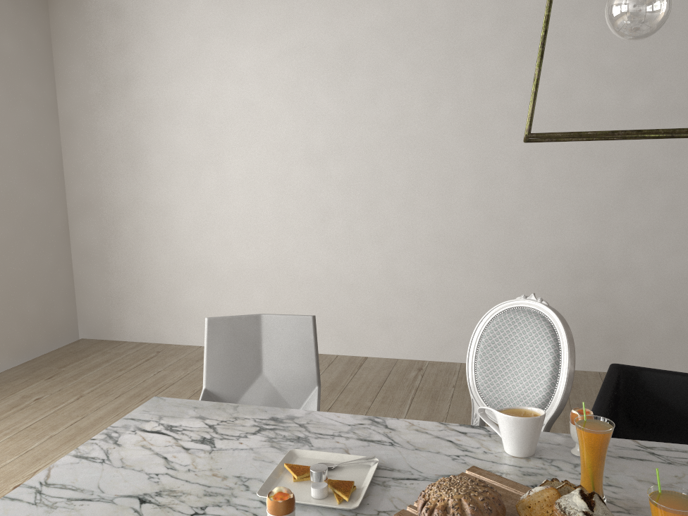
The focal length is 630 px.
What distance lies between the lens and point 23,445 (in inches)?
111

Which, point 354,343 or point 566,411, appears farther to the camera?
point 354,343

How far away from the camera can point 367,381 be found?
354cm

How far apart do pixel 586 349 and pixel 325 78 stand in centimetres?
222

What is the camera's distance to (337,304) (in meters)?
3.98

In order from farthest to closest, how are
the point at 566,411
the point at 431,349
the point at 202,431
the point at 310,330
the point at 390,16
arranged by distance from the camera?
the point at 431,349 > the point at 390,16 > the point at 566,411 > the point at 310,330 > the point at 202,431

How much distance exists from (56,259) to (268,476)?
11.6 ft

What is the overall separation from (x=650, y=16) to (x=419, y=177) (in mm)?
2839

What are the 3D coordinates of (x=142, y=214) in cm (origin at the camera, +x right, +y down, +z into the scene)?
(-137, -30, 425)

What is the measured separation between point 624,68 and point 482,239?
117 cm

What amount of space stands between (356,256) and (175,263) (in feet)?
4.16

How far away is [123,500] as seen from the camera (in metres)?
1.24

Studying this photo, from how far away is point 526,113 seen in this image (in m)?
3.50

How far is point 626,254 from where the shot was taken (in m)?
3.48

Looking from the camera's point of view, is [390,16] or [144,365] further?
[144,365]

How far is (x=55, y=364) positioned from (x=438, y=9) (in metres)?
3.18

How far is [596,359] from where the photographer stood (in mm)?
3611

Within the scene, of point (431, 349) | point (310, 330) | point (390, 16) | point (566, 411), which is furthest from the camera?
point (431, 349)

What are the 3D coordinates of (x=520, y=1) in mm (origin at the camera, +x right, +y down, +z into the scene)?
(962, -1399, 3422)

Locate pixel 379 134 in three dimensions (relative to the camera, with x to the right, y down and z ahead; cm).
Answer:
(21, -73, 374)

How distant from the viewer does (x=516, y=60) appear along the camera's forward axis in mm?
3475

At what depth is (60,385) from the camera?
141 inches

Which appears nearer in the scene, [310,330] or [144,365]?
[310,330]
